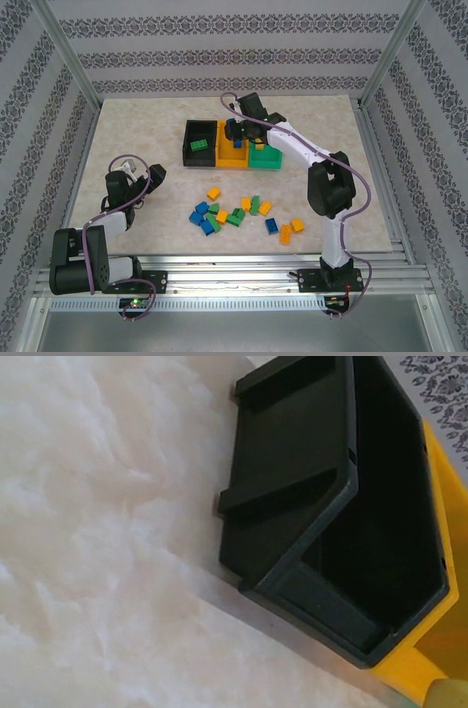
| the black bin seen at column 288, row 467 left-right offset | Right: 5 centimeters |
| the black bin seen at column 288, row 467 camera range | 23 centimeters |
